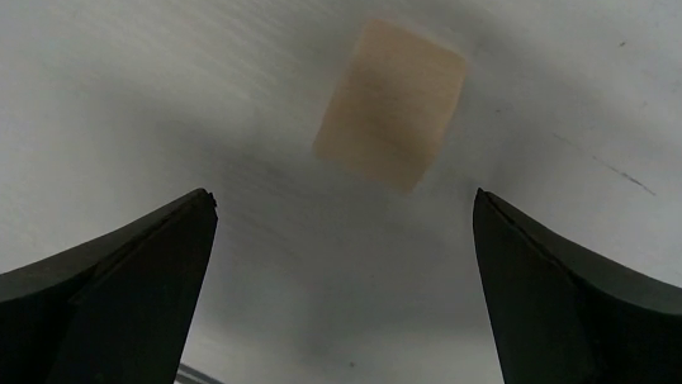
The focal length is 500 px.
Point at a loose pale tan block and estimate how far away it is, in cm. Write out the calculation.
Pixel: (392, 103)
Edge pixels: (364, 175), (421, 35)
Span in pixels = √((421 - 364)² + (175 - 35)²) = 151 px
Actual span ≈ 4.0 cm
Depth = focal length × actual span / span in pixels = 500 × 4.0 / 151 = 13.2 cm
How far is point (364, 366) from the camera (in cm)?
18.7
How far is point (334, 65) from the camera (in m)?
0.139
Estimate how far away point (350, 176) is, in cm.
15.4
